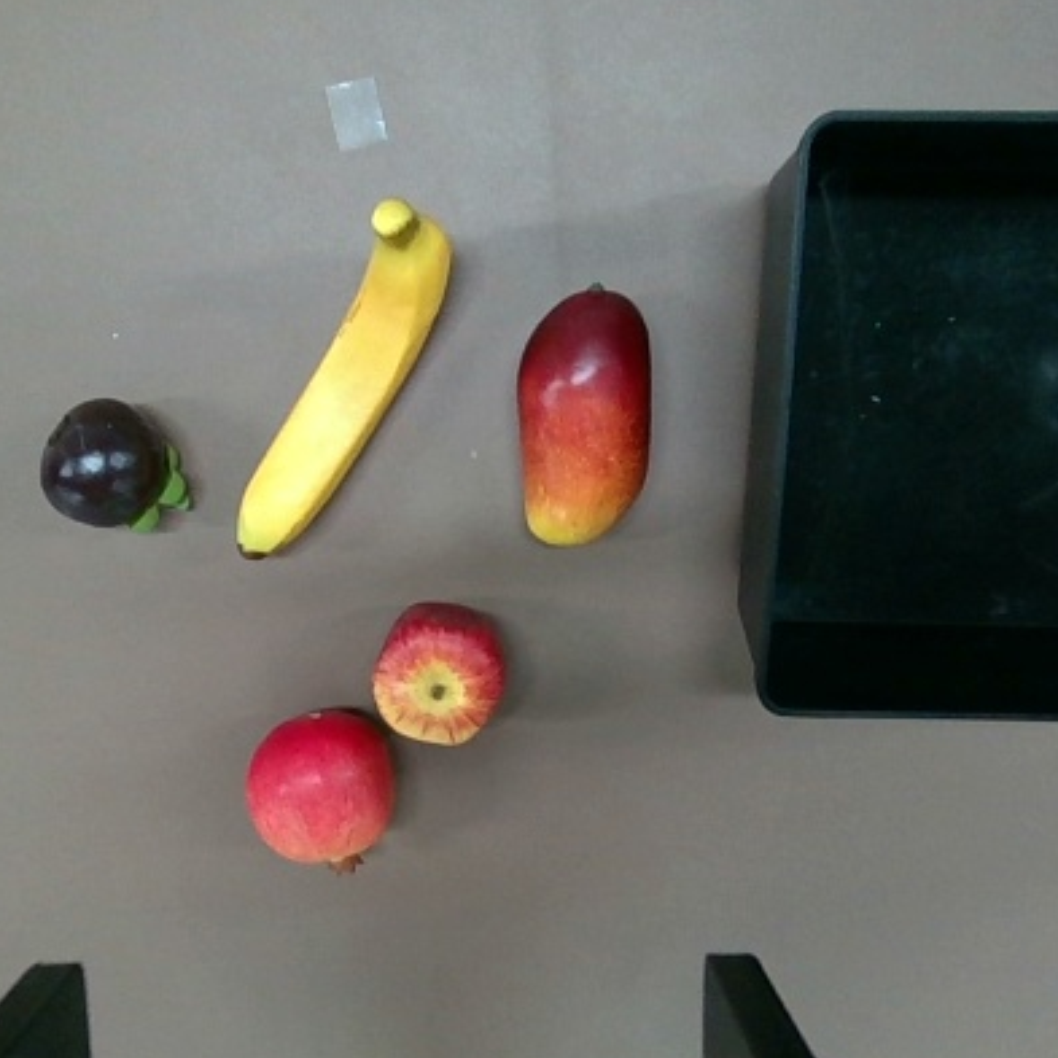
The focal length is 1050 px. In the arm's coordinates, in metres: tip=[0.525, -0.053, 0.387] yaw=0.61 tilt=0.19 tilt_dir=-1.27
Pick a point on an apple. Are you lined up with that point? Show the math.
Apple: at (437, 677)
Spot straight below the gripper: (492, 503)
Offset right in the picture ~ -0.026 m
Offset up in the picture ~ -0.074 m
Picture right, in the arm's axes = (cos(yaw), sin(yaw)) = (cos(0.61), sin(0.61)) = (0.820, 0.573)
Picture up, in the arm's axes = (-sin(yaw), cos(yaw)) = (-0.573, 0.820)
Move = offset right * picture right + offset up * picture up = -0.026 * (0.820, 0.573) + (-0.074) * (-0.573, 0.820) = (0.021, -0.076) m
New position = tip + move = (0.525, -0.053) + (0.021, -0.076) = (0.546, -0.129) m
Length of the move = sqrt(0.021**2 + (-0.076)**2) = 0.079 m
Lined up (within 0.02 m)? 0.079 >= 0.02, so no
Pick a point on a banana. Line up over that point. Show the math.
Banana: at (345, 389)
Spot straight below the gripper: (492, 503)
Offset right in the picture ~ -0.068 m
Offset up in the picture ~ 0.063 m
Picture right, in the arm's axes = (cos(yaw), sin(yaw)) = (cos(0.61), sin(0.61)) = (0.820, 0.573)
Picture up, in the arm's axes = (-sin(yaw), cos(yaw)) = (-0.573, 0.820)
Move = offset right * picture right + offset up * picture up = -0.068 * (0.820, 0.573) + 0.063 * (-0.573, 0.820) = (-0.092, 0.013) m
New position = tip + move = (0.525, -0.053) + (-0.092, 0.013) = (0.433, -0.040) m
Length of the move = sqrt((-0.092)**2 + 0.013**2) = 0.093 m
Lined up to begin with (within 0.02 m)? 0.093 >= 0.02, so no
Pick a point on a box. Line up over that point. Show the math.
Box: at (776, 469)
Spot straight below the gripper: (492, 503)
Offset right in the picture ~ 0.123 m
Offset up in the picture ~ 0.031 m
Picture right, in the arm's axes = (cos(yaw), sin(yaw)) = (cos(0.61), sin(0.61)) = (0.820, 0.573)
Picture up, in the arm's axes = (-sin(yaw), cos(yaw)) = (-0.573, 0.820)
Move = offset right * picture right + offset up * picture up = 0.123 * (0.820, 0.573) + 0.031 * (-0.573, 0.820) = (0.083, 0.096) m
New position = tip + move = (0.525, -0.053) + (0.083, 0.096) = (0.608, 0.043) m
Length of the move = sqrt(0.083**2 + 0.096**2) = 0.127 m
Lined up to begin with (within 0.02 m)? 0.127 >= 0.02, so no
